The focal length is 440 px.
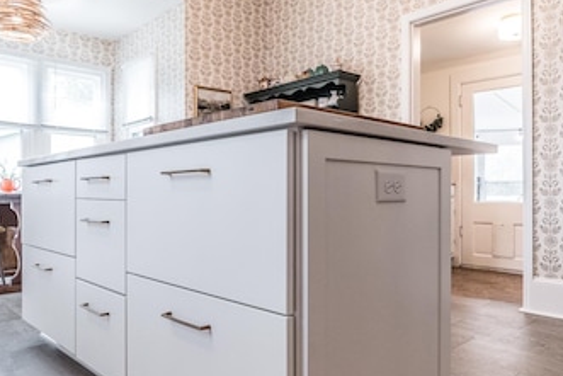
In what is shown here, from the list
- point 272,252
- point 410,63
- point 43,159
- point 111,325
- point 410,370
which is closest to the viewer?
point 272,252

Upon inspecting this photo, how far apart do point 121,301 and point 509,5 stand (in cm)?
366

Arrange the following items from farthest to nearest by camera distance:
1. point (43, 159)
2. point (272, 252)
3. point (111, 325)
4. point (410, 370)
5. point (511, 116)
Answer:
1. point (511, 116)
2. point (43, 159)
3. point (111, 325)
4. point (410, 370)
5. point (272, 252)

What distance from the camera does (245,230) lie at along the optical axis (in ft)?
2.97

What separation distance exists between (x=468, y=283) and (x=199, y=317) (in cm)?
321

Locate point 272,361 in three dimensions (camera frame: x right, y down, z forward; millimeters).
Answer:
(-12, 329, 844)

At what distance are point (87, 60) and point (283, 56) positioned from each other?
7.94 ft

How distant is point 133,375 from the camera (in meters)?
1.31

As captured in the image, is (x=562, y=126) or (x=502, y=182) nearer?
(x=562, y=126)

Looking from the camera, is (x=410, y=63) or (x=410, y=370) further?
(x=410, y=63)

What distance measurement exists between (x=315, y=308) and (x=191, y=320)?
370 mm

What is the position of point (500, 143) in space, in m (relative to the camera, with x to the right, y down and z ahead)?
(2.45, -0.49, 4.64)

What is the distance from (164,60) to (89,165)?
3037mm

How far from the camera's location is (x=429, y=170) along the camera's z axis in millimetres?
1086

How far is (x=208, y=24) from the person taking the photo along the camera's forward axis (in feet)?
13.5

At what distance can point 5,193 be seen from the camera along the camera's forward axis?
137 inches

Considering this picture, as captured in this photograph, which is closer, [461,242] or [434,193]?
[434,193]

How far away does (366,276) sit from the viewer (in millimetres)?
935

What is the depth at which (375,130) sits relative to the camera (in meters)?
0.91

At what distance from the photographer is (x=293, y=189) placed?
2.68ft

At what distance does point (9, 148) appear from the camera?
15.4ft

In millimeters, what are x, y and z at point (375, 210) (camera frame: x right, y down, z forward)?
(210, 47, 946)

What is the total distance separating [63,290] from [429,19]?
282 cm
